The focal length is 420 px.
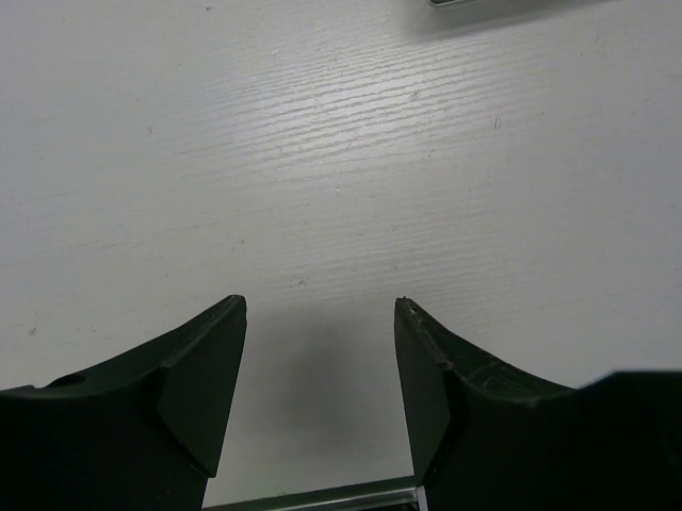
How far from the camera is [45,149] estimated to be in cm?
24.1

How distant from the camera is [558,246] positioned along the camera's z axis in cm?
24.0

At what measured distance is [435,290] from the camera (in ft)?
0.804

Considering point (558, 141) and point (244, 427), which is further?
point (244, 427)

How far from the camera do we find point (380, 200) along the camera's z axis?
240 mm

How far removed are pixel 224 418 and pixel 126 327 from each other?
0.530ft

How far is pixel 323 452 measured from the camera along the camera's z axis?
260 millimetres

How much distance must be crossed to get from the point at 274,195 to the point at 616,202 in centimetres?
19.5

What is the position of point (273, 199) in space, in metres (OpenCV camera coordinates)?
(-0.034, -0.035, 0.241)

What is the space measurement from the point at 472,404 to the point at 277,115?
207mm

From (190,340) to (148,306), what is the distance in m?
0.170

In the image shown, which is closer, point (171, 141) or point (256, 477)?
point (171, 141)

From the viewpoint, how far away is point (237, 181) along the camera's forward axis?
240 millimetres

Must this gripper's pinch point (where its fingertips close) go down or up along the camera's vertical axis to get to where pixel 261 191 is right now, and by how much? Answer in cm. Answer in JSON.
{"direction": "up", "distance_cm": 5.6}

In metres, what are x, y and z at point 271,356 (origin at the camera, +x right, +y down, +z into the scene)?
(-0.037, 0.058, 0.253)

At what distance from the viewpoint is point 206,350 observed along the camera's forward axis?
0.350 ft

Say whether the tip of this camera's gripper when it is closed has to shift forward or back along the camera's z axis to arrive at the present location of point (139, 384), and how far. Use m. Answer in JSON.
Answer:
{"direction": "back", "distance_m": 0.077}

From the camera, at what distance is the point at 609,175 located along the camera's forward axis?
0.768 ft

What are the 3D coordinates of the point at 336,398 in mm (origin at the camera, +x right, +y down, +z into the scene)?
(2, 85, 255)

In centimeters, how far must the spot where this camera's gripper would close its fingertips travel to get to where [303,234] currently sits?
10.0

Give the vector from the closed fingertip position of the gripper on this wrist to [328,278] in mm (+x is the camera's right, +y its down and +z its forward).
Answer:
(3, -6, 97)

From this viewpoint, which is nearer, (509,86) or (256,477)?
(509,86)

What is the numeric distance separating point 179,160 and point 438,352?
0.200 meters

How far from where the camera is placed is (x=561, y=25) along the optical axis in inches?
8.85

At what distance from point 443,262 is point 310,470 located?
0.154 metres
